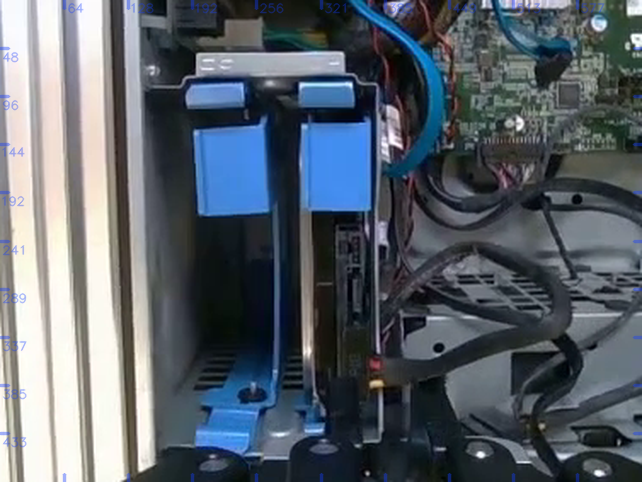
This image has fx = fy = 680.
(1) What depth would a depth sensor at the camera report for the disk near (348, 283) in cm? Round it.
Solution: 21 centimetres
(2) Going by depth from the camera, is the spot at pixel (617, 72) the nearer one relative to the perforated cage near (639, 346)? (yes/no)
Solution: no
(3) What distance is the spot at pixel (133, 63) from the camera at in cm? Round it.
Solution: 19 centimetres
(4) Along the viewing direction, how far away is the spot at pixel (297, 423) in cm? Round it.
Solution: 22 centimetres
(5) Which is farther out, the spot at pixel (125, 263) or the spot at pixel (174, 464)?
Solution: the spot at pixel (125, 263)
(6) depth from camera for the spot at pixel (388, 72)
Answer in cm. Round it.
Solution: 27 centimetres
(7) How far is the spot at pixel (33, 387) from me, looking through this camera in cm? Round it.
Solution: 36 centimetres
